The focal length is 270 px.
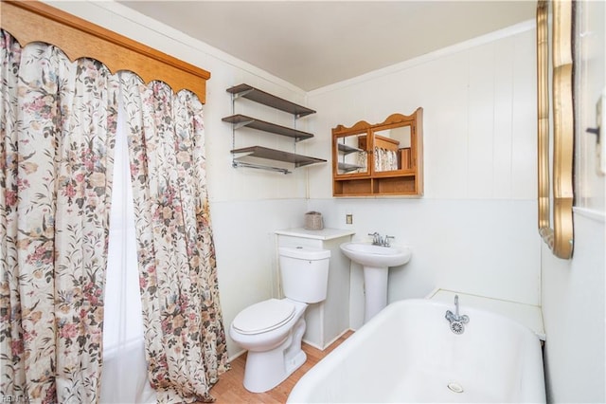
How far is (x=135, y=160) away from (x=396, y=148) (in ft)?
6.16

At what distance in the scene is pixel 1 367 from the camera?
1123 millimetres

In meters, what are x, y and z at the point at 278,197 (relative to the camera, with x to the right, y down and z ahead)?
(-0.23, -0.04, 2.61)

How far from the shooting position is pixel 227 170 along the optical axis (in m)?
2.17

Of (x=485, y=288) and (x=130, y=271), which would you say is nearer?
(x=130, y=271)

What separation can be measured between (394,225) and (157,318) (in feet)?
6.14

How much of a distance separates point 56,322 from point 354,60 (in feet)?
8.38

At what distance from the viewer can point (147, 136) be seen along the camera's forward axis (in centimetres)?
157

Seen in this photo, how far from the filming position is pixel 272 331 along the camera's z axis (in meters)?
1.76

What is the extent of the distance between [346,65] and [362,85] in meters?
0.27

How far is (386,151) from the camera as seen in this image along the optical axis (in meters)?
2.31

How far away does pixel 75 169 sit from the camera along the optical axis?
133 cm

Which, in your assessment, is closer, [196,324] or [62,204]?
[62,204]

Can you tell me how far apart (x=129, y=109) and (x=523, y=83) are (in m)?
2.44

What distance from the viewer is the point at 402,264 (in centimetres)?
216

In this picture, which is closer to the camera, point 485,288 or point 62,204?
point 62,204

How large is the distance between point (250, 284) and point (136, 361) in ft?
3.01

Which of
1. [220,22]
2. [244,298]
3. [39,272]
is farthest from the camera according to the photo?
[244,298]

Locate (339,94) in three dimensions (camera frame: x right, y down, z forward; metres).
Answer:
(0.36, -1.06, 2.68)

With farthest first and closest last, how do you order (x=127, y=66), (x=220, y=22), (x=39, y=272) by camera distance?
(x=220, y=22) → (x=127, y=66) → (x=39, y=272)

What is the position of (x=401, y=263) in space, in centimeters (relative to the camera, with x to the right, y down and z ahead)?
(77, 48, 212)

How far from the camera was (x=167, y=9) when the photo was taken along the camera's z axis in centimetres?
164

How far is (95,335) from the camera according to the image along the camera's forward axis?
1378mm
